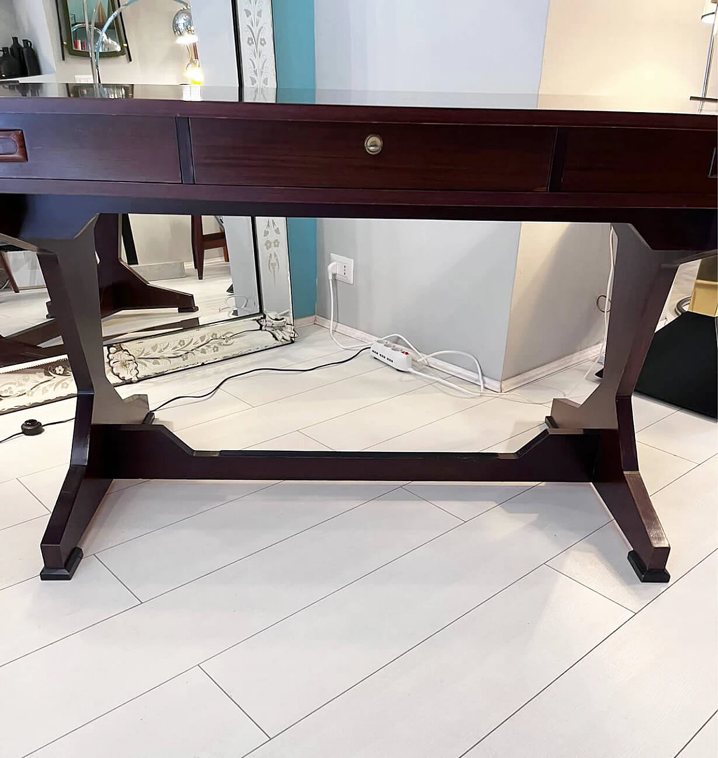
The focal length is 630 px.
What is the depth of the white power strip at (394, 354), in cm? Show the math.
Edge pixels: (371, 346), (412, 364)
Real size ≈ 14.5 cm
Size in the image = √((412 - 371)² + (364 - 346)²) = 45 px
Distance from the camera = focal length · real size / size in the image = 630 · 14.5 / 45 = 203.0 cm
